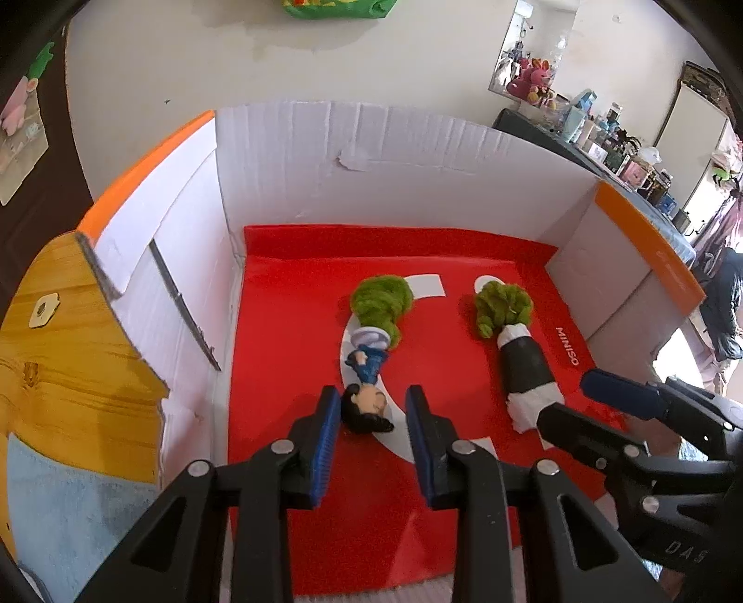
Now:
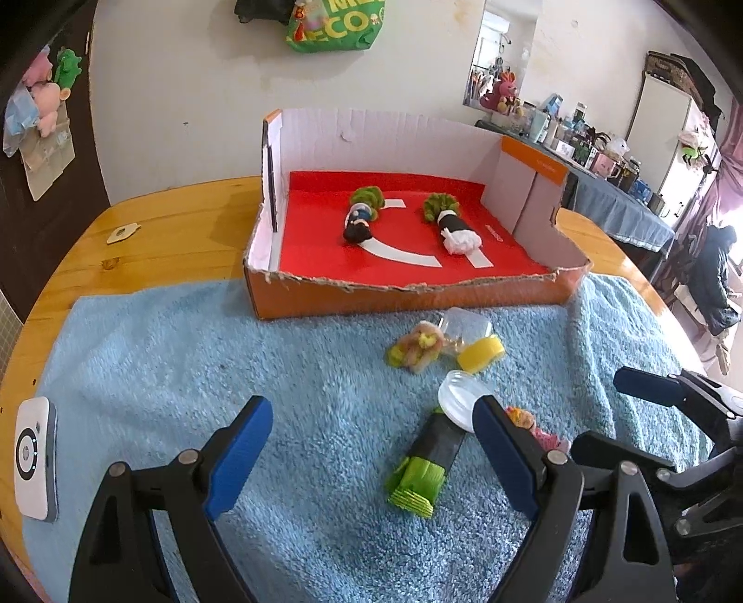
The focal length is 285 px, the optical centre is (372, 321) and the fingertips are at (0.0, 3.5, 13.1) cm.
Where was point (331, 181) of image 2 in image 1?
[320, 241]
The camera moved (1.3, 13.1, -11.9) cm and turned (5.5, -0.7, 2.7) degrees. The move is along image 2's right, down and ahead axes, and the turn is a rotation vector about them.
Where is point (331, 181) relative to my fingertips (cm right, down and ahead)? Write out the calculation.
In image 1: (320, 241)
Lens distortion: too large to triangulate
Estimated depth ≈ 30.4 cm
Right of the camera ≈ -4.8 cm
Down from the camera ≈ -16.5 cm
Offset = (right, down, depth) - fingertips = (-4.8, -16.5, 30.4) - (0.0, 3.5, 13.1) = (-4.8, -20.0, 17.3) cm
Between the fingers? no
